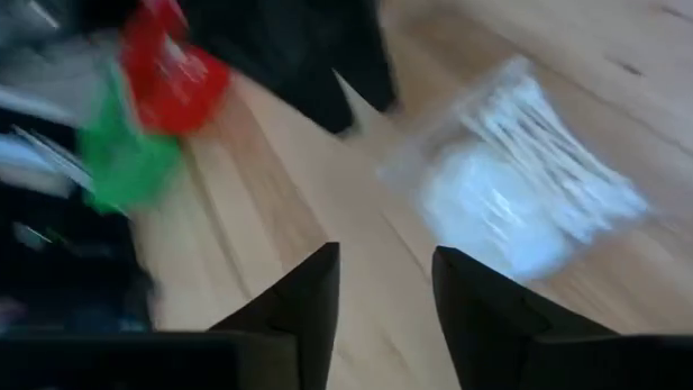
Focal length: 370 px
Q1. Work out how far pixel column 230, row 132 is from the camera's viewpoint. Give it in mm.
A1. About 355 mm from the camera.

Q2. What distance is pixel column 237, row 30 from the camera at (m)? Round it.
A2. Estimated at 0.15 m.

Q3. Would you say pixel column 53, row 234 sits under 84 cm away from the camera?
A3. Yes

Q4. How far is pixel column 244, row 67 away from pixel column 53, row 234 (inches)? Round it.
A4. 26 in or so.

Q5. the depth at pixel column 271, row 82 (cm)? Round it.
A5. Around 15 cm.

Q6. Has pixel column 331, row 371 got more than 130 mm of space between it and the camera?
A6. Yes

